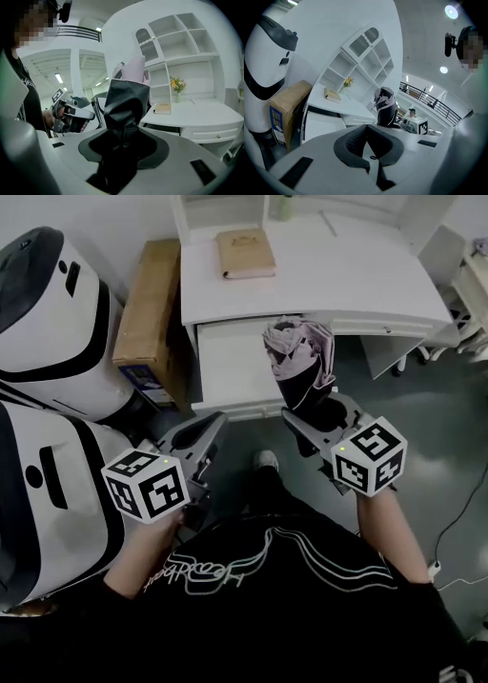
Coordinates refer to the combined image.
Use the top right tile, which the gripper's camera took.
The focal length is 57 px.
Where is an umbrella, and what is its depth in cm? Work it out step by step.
Pixel: (385, 109)
Opposite edges: (375, 108), (396, 105)
Span in pixels = sqrt((396 - 375)^2 + (108 - 105)^2) = 21 px
True span: about 7.9 cm
Distance = focal length * true span / span in pixels = 57 * 7.9 / 21 = 21.4 cm
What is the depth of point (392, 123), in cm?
20.2
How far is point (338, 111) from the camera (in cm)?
49.7
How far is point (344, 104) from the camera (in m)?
0.712
